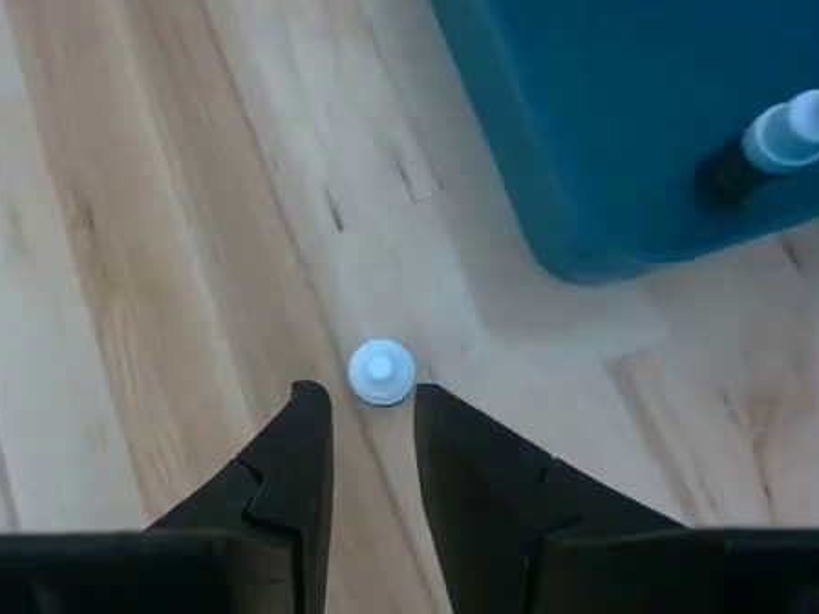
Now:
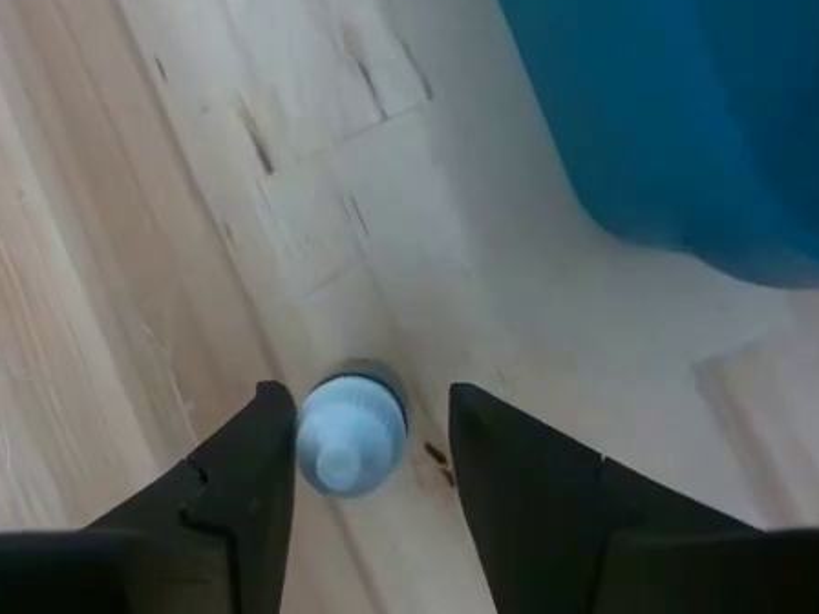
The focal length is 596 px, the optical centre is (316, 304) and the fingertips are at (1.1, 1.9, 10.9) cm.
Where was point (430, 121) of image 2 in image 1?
[442, 203]
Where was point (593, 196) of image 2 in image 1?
[540, 250]
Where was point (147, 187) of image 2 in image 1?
[260, 235]
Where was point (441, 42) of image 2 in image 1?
[450, 158]
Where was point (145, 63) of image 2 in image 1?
[265, 160]
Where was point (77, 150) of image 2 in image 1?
[215, 209]
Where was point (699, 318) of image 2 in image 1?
[607, 330]
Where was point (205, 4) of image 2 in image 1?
[306, 129]
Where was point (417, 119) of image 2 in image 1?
[434, 202]
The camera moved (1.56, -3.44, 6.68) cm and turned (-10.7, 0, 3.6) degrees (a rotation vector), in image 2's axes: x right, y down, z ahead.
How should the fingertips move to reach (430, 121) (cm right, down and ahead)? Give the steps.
Same point in image 1: (442, 203)
Lens distortion: small
With the camera's turn undone = (442, 203) rotated by (10.7, 0, -3.6) degrees = (438, 75)
Disparity in y = 75 − 121 = -46 px
Pixels from centre = 75 − 304 = -229 px
Depth = (focal length × move down − pixels from centre × move ahead) / disparity = (596 × (-3.44) − (-229) × 6.68) / (-46) = (-2050.24 − (-1529.72)) / (-46) = -520.52 / (-46) = 11.3 cm
Right of the camera = (x − centre x) × depth / focal length = (430 − 316) × 11.3 / 596 = 2.2 cm
Down from the camera = (y − centre y) × depth / focal length = (121 − 304) × 11.3 / 596 = -3.5 cm
Offset = (right, down, depth) − fingertips = (2.2, -3.5, 11.3) − (1.1, 1.9, 10.9) = (1.1, -5.4, 0.4) cm
Between the fingers? no
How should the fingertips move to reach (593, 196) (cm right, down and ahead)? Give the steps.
Same point in image 1: (540, 250)
Lens distortion: small
With the camera's turn undone = (540, 250) rotated by (10.7, 0, -3.6) degrees = (541, 120)
Disparity in y = 120 − 196 = -76 px
Pixels from centre = 120 − 304 = -184 px
Depth = (focal length × move down − pixels from centre × move ahead) / disparity = (596 × (-3.44) − (-184) × 6.68) / (-76) = (-2050.24 − (-1229.12)) / (-76) = -821.12 / (-76) = 10.8 cm
Right of the camera = (x − centre x) × depth / focal length = (593 − 316) × 10.8 / 596 = 5.0 cm
Down from the camera = (y − centre y) × depth / focal length = (196 − 304) × 10.8 / 596 = -2.0 cm
Offset = (right, down, depth) − fingertips = (5.0, -2.0, 10.8) − (1.1, 1.9, 10.9) = (3.9, -3.9, -0.1) cm
Between the fingers? no
